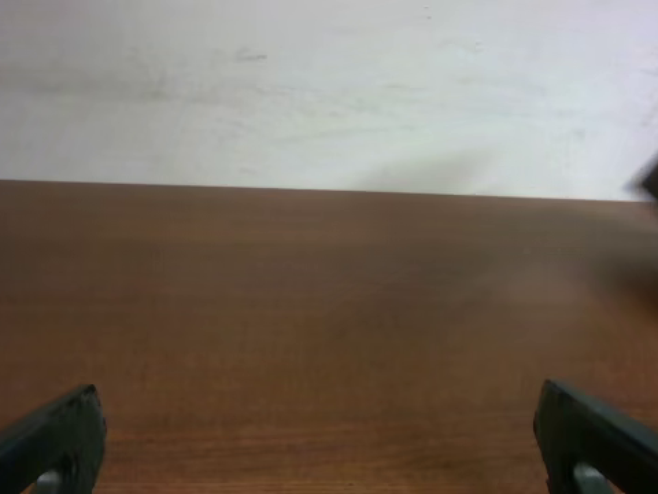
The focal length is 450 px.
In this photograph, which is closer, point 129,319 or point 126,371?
point 126,371

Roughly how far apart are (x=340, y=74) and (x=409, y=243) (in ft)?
0.747

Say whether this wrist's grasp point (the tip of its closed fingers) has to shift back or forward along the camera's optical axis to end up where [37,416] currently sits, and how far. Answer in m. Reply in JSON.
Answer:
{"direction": "back", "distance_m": 0.020}

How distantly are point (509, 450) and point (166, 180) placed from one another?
51.4 centimetres

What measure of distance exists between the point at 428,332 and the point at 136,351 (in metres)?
0.236

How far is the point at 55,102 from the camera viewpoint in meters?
0.543

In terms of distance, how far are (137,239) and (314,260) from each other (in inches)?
7.60

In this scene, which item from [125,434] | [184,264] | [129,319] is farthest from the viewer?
[184,264]

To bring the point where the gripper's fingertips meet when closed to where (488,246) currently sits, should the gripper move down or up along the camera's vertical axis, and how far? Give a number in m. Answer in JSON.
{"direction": "up", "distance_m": 0.035}

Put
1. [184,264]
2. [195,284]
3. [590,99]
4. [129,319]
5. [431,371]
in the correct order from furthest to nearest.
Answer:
[590,99] → [184,264] → [195,284] → [129,319] → [431,371]

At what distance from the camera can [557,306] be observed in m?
0.427

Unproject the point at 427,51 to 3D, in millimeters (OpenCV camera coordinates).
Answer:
(120, -240, 548)

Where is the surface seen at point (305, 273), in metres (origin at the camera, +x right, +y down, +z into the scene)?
(-0.024, 0.027, 0.444)

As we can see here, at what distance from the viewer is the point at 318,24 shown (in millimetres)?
524

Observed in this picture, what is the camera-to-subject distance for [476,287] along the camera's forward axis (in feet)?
1.466

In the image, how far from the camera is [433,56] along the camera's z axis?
55.2 cm

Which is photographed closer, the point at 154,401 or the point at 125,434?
the point at 125,434

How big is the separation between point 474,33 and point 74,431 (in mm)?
591

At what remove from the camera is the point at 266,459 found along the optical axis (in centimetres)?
26.9

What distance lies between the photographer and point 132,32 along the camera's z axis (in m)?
0.512

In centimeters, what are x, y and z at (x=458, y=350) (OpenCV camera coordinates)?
(10.6, 8.5, 36.5)

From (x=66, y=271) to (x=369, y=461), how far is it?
33.0 cm

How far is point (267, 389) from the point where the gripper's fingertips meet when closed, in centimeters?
23.4

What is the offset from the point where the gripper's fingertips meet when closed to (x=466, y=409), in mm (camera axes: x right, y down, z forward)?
(99, 81, 219)

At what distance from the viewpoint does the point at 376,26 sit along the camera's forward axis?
0.531m

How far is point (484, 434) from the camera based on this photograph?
296 millimetres

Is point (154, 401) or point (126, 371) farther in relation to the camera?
point (126, 371)
